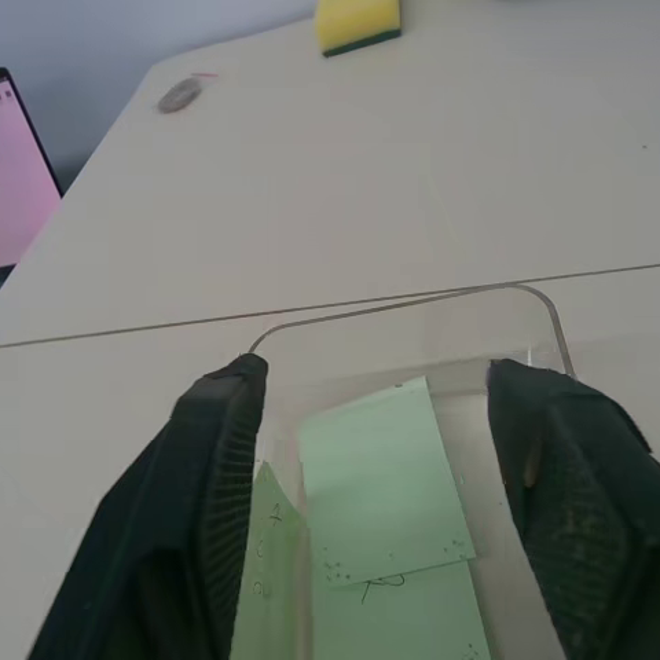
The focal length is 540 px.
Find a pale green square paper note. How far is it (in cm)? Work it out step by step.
Pixel: (384, 483)
Edge pixels: (309, 506), (449, 467)
Span in the image = sqrt((449 - 309)^2 + (506 - 467)^2) = 145 px
Real span ≈ 5.2 cm
Distance from the camera = focal length * real span / span in the image = 540 * 5.2 / 145 = 19.4 cm
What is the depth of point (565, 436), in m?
0.068
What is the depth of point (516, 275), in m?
0.241
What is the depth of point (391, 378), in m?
0.227
